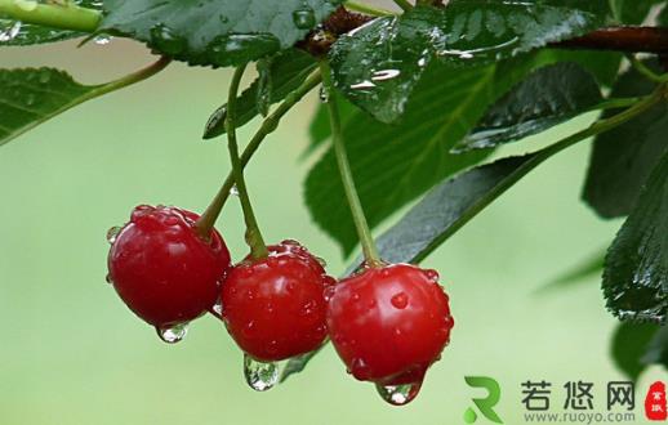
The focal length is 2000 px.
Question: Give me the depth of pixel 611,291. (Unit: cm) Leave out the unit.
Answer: 35.3

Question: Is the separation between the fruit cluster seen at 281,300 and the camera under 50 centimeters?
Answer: yes

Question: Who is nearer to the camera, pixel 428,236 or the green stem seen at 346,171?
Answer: green stem seen at 346,171

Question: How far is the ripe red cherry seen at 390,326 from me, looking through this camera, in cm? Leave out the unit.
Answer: 29.8

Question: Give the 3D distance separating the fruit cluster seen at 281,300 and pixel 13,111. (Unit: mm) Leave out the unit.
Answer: 57

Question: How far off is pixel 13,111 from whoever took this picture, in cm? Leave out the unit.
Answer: 33.0

